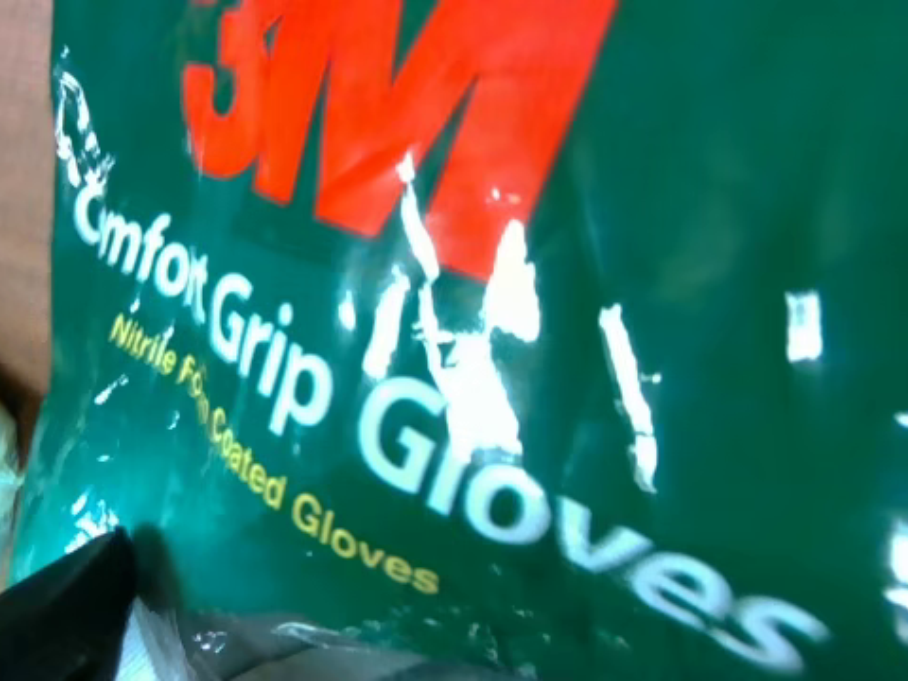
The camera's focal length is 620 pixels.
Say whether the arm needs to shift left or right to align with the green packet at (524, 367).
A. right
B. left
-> A
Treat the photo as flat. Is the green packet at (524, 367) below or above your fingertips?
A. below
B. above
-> B
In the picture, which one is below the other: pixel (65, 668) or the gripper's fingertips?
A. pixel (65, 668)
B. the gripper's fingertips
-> A
